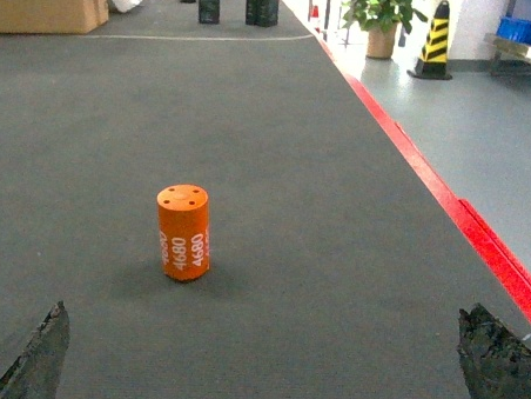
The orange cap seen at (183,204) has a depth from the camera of 40.1 centimetres.
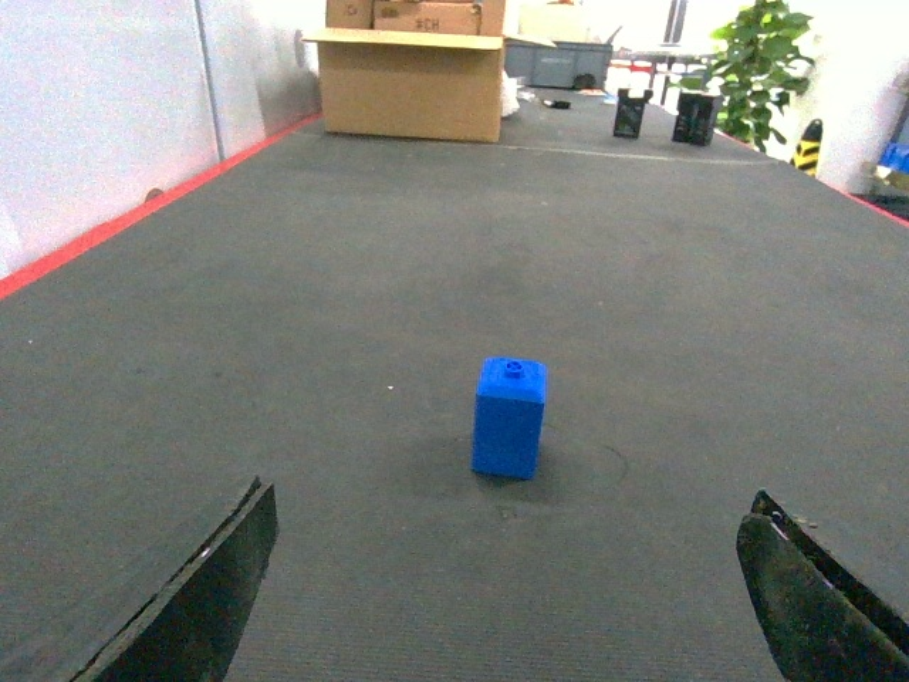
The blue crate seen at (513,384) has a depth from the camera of 37.3 centimetres.
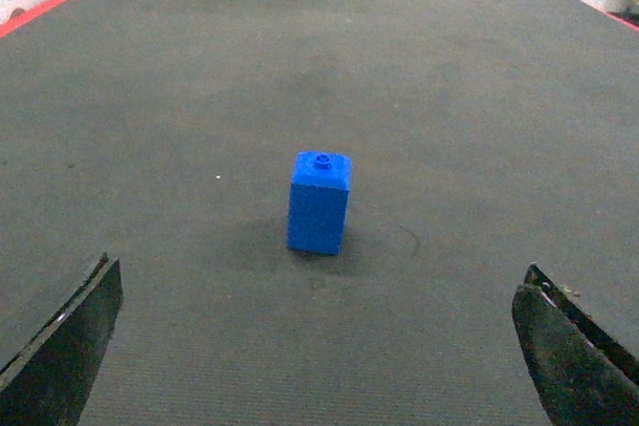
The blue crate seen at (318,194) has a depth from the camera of 36.7 centimetres.
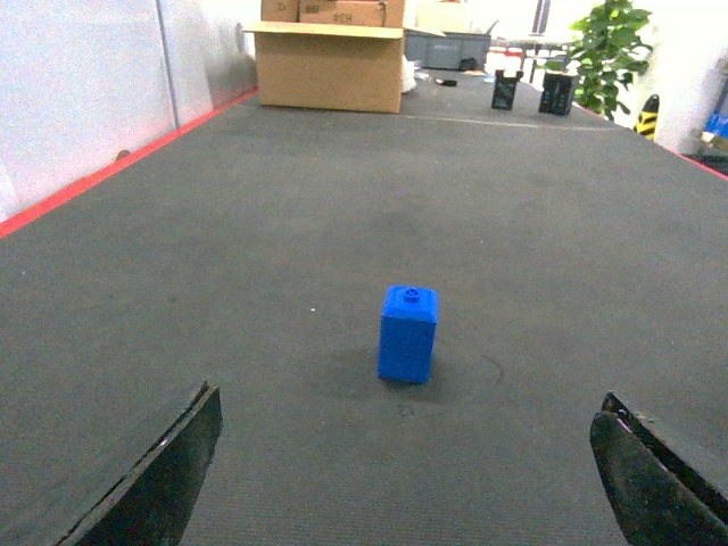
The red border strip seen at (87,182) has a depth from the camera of 81.0 centimetres.
